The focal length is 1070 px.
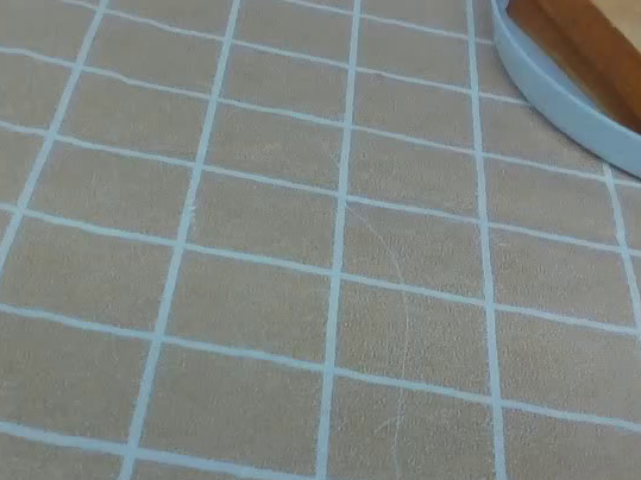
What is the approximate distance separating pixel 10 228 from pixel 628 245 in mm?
204

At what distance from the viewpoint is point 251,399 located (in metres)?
0.284

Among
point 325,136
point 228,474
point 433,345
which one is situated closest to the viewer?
point 228,474

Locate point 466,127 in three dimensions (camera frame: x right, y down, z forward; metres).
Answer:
(0.054, -0.041, 0.407)

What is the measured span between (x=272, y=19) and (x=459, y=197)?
119 millimetres

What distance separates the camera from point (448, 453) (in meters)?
0.285

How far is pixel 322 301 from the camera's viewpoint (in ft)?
1.049

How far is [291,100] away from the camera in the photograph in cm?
39.8

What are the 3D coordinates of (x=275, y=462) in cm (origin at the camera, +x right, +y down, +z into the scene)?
(-1.1, 5.7, 27.0)

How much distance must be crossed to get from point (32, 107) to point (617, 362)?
0.677ft

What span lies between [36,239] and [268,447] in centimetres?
9.7

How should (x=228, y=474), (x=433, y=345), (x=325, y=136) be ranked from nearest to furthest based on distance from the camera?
(x=228, y=474)
(x=433, y=345)
(x=325, y=136)

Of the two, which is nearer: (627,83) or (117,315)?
(117,315)

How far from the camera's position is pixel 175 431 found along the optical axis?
0.885ft

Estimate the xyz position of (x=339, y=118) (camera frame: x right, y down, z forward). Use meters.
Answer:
(0.007, -0.044, 0.396)

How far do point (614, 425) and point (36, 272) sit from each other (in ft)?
0.557

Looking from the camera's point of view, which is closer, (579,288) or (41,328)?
(41,328)

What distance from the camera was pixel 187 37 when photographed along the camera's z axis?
41.5cm

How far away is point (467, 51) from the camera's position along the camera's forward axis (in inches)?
17.71

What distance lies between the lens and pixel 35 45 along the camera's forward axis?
0.390 m

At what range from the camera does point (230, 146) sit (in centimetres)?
36.8

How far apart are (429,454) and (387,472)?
1.4cm
